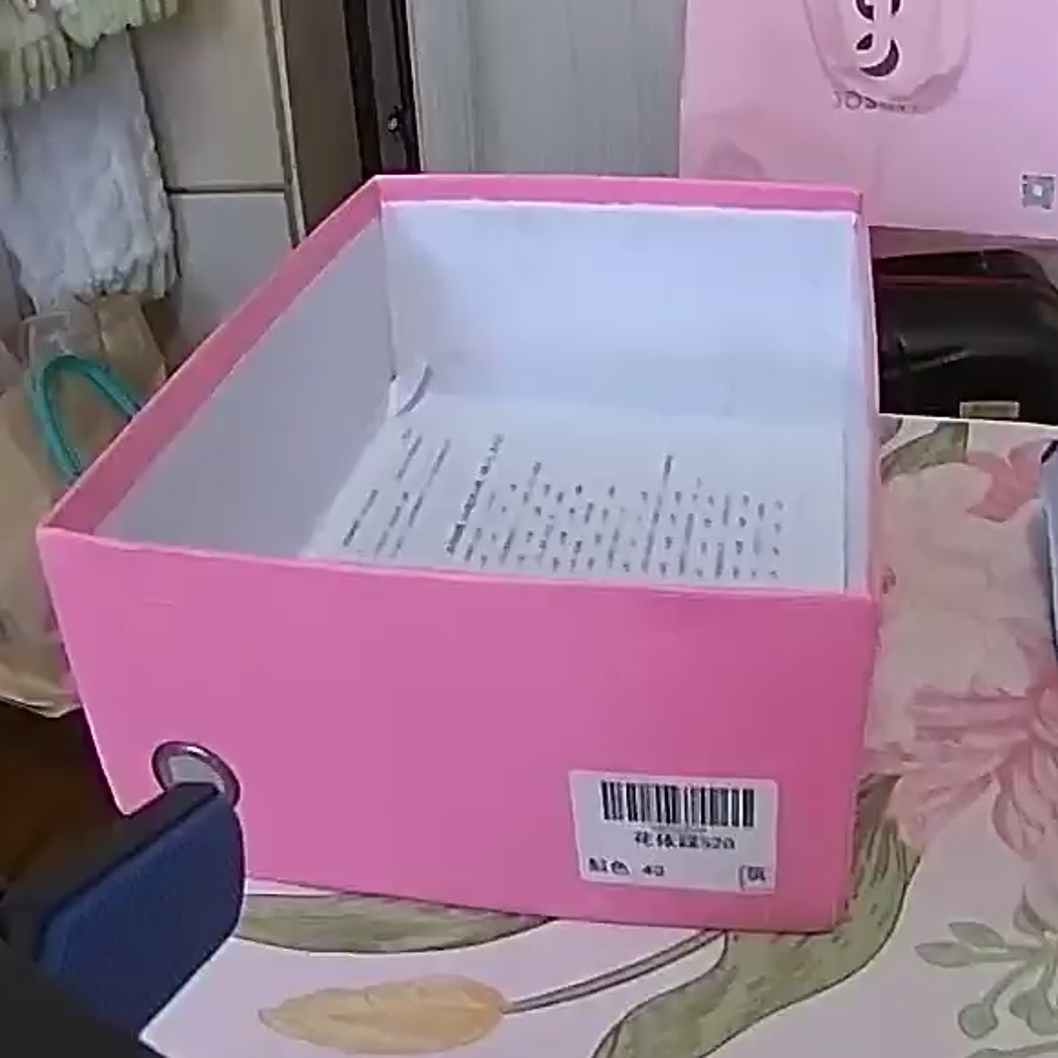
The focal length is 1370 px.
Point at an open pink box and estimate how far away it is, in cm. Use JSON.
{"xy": [468, 705], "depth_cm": 31.0}
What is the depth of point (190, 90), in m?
1.270
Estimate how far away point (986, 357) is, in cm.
100.5
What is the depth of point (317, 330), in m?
0.490
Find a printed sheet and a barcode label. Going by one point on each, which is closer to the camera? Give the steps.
Printed sheet: pixel (614, 505), depth ≈ 52.3 cm
Barcode label: pixel (672, 824), depth ≈ 32.1 cm
Compare the depths: 32.1 < 52.3
Closer: barcode label
